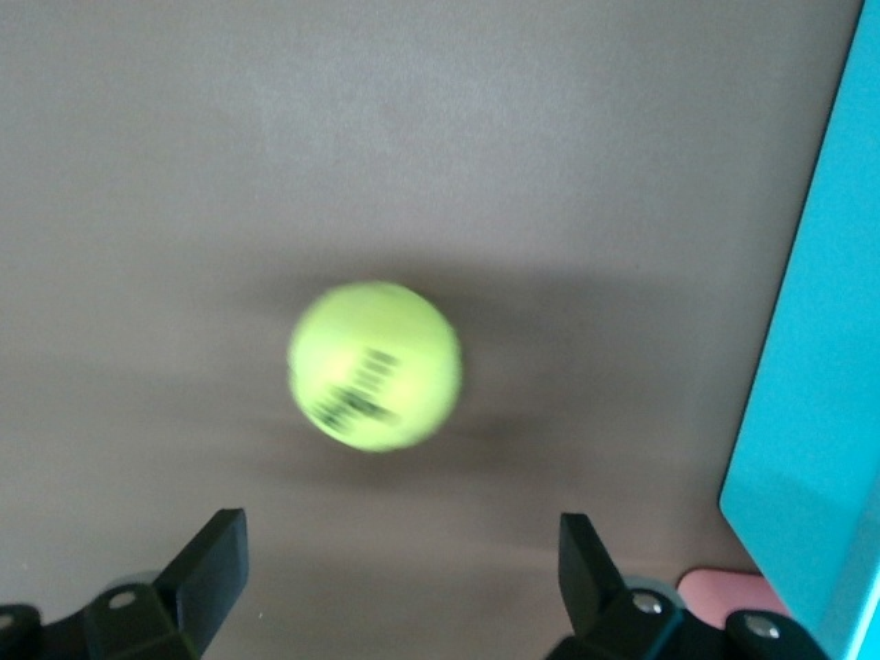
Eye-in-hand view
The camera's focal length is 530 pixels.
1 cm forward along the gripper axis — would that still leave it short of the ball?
yes

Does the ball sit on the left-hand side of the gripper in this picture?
yes

